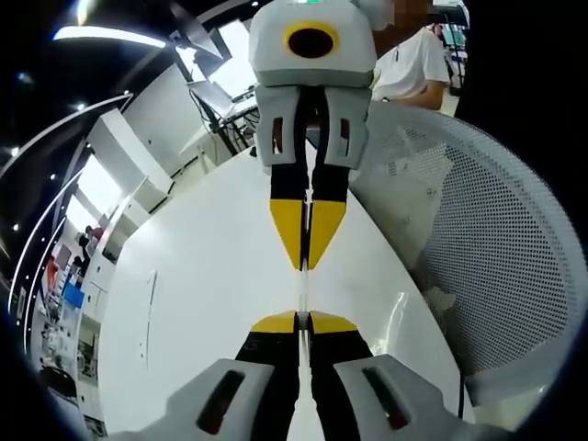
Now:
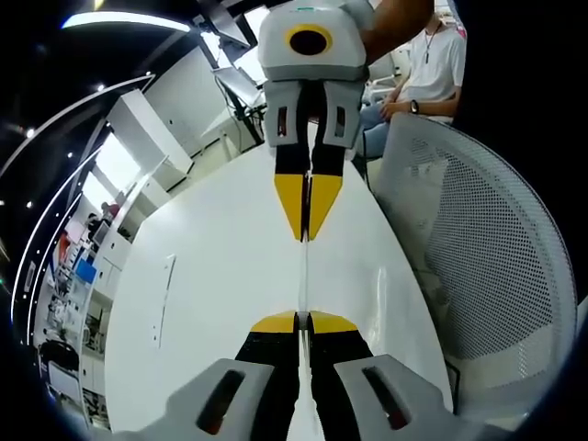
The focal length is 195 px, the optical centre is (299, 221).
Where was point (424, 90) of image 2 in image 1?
[393, 87]
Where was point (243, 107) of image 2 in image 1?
[218, 119]
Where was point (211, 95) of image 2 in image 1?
[188, 112]
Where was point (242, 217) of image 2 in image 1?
[220, 226]
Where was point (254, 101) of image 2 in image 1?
[227, 112]
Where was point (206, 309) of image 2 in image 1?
[190, 322]
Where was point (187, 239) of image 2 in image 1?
[169, 254]
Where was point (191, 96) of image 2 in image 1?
[169, 114]
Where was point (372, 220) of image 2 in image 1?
[351, 215]
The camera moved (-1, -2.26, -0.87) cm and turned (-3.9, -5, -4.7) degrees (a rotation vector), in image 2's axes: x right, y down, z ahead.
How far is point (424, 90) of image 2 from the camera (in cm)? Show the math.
In image 1: (393, 87)
Lens distortion: too large to triangulate
Estimated depth ≈ 55.6 cm
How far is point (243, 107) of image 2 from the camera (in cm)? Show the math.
In image 1: (218, 119)
Lens distortion: too large to triangulate
Estimated depth ≈ 81.6 cm
